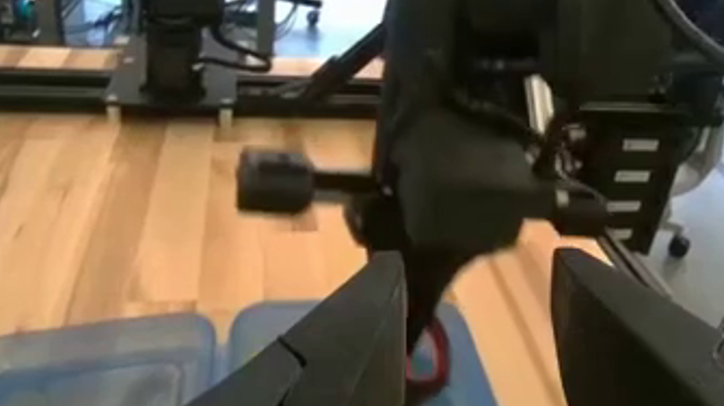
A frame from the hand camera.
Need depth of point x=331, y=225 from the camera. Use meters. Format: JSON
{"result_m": 0.578}
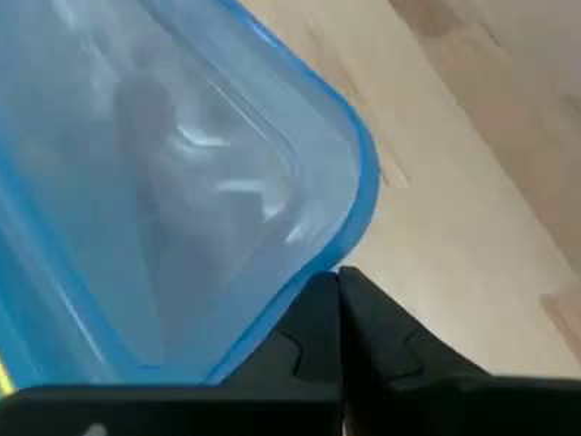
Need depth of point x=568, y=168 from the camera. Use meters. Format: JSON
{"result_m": 0.242}
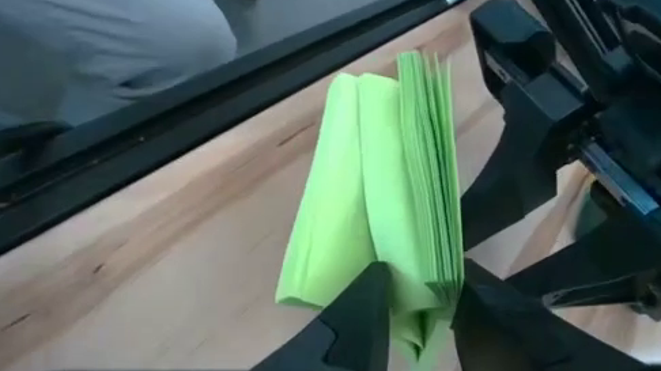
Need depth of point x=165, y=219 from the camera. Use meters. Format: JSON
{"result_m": 0.136}
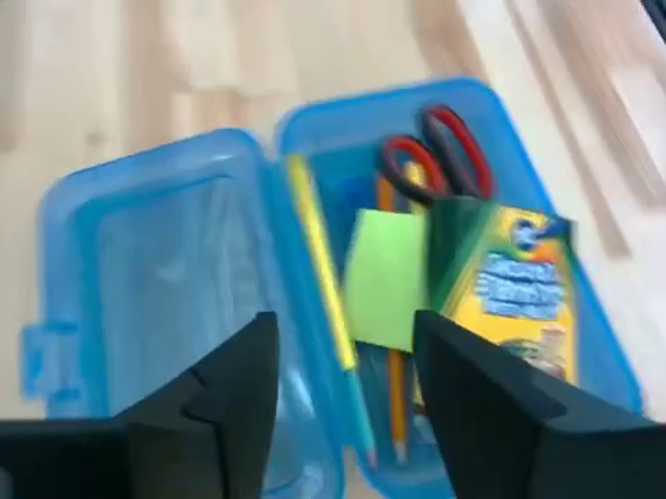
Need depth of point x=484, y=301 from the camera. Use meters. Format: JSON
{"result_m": 0.207}
